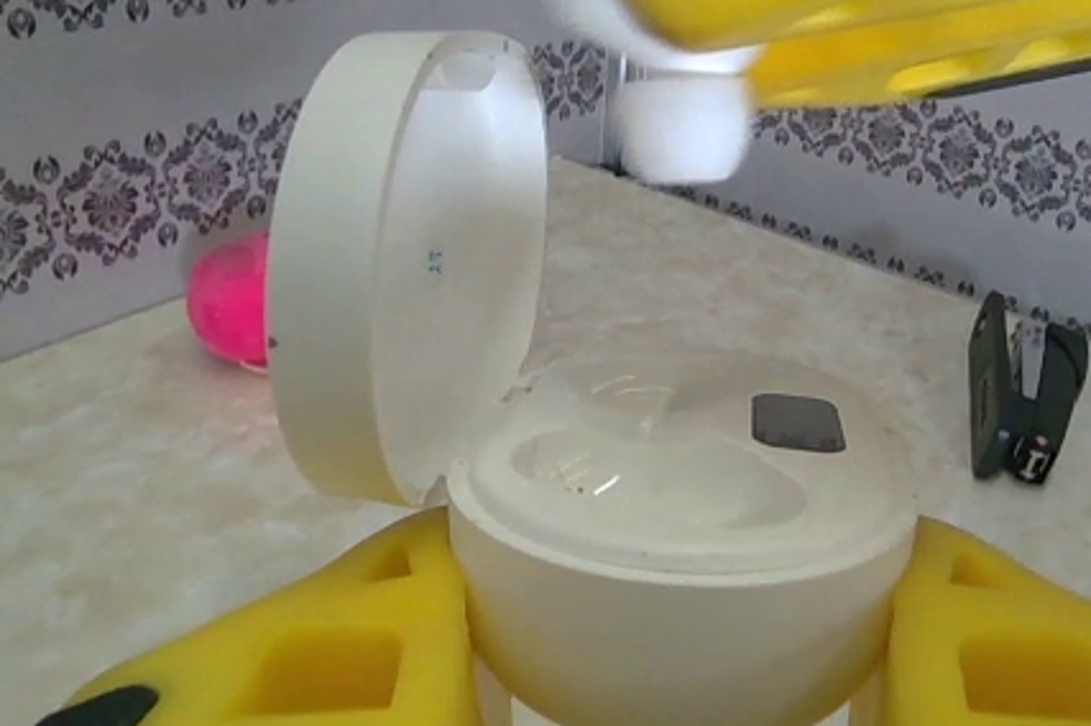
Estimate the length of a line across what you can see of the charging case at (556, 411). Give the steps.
True size: about 5.7 cm
Edge pixels: (292, 144), (843, 702)
Size in the image = sqrt((843 - 292)^2 + (702 - 144)^2) = 784 px
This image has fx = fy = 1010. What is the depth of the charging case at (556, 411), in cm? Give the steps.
Depth = focal length * true size / size in the image = 1010 * 5.7 / 784 = 7.3 cm
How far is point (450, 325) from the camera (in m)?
0.089
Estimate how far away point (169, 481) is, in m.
0.456
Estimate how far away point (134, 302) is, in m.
0.584
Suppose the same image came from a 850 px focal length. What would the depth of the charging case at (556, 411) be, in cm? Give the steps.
Depth = focal length * true size / size in the image = 850 * 5.7 / 784 = 6.2 cm
